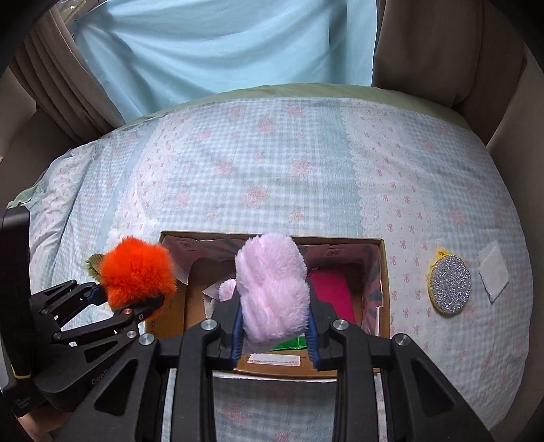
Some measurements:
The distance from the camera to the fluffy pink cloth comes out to 0.093 metres.
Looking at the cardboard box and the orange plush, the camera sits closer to the orange plush.
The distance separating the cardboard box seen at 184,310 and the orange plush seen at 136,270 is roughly 0.224 metres.
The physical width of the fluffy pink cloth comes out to 0.036 metres.
